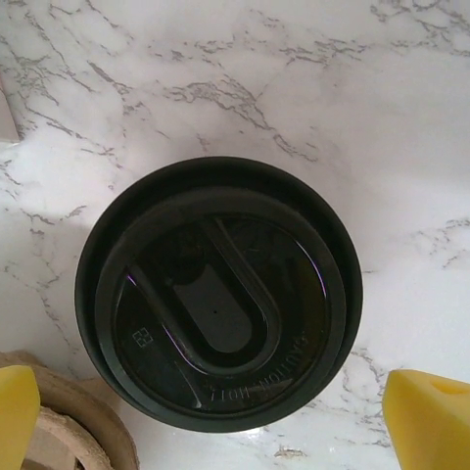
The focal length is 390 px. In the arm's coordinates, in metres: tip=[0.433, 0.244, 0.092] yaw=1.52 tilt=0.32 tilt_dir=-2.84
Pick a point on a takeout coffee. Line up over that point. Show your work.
Takeout coffee: at (218, 294)
Where the gripper would land: (217, 358)
Error right in the image: about 0.000 m
Error up in the image: about 0.019 m
Image right, in the arm's axes = (cos(yaw), sin(yaw)) = (cos(1.52), sin(1.52)) = (0.051, 0.999)
Image up, in the arm's axes = (-sin(yaw), cos(yaw)) = (-0.999, 0.051)
Move = error right * image right + error up * image up = 0.000 * (0.051, 0.999) + 0.019 * (-0.999, 0.051) = (-0.019, 0.001) m
Goal = tip + move = (0.433, 0.244) + (-0.019, 0.001) = (0.414, 0.245) m
Distance to move = sqrt((-0.019)^2 + 0.001^2) = 0.019 m
Already lined up (within 0.02 m)? 0.019 < 0.02, so yes
